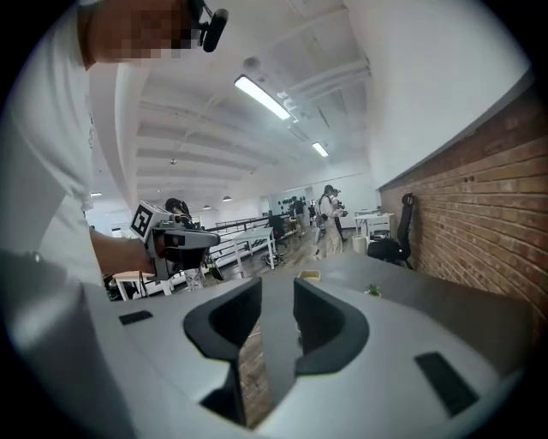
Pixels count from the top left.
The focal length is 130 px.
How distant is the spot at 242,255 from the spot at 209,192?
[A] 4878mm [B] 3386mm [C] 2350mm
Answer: [B]
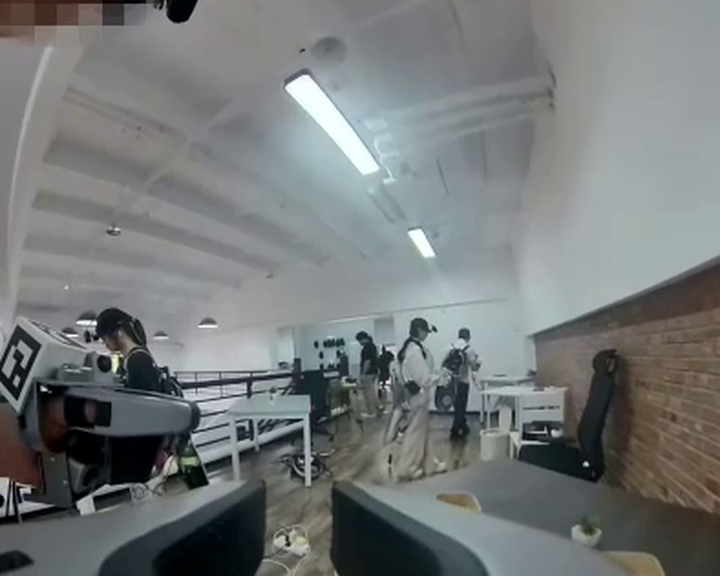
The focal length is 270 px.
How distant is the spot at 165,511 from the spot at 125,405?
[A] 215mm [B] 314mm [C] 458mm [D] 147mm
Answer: [D]
